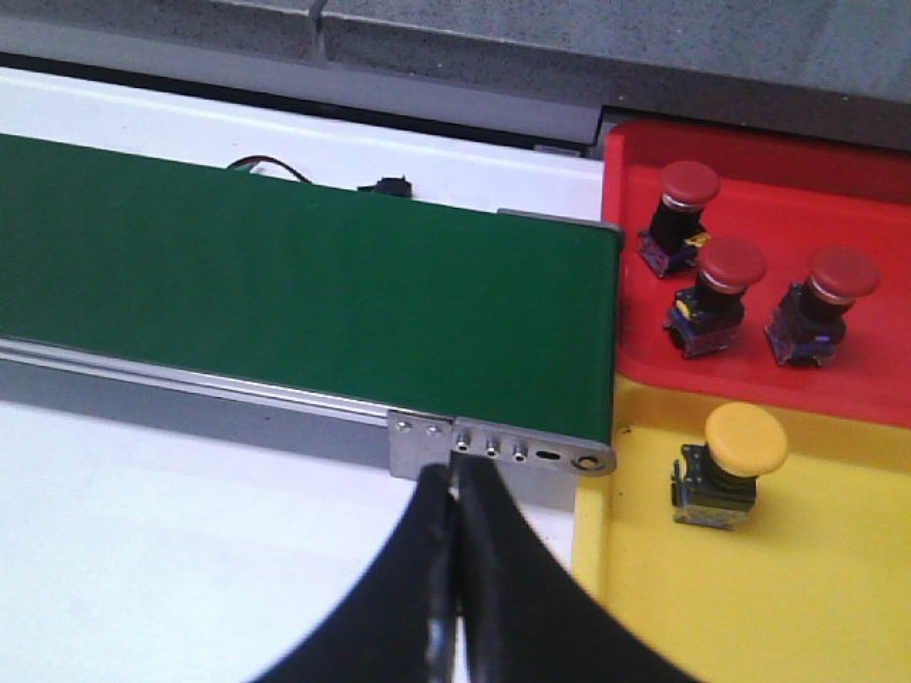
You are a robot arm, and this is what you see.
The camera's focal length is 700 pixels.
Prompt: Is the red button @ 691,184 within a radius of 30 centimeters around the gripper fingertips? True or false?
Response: false

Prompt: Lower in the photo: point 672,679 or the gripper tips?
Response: point 672,679

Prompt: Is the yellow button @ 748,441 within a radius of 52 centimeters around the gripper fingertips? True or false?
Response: true

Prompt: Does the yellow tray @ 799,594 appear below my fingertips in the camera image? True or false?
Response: true

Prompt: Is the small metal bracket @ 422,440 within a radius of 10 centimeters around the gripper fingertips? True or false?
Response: false

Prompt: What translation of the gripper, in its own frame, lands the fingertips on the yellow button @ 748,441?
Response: right: 13.5 centimeters, down: 9.6 centimeters, forward: 19.4 centimeters

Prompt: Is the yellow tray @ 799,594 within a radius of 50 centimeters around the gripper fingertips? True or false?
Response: true

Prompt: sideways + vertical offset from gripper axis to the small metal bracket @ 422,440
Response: left: 1.9 centimeters, down: 11.0 centimeters

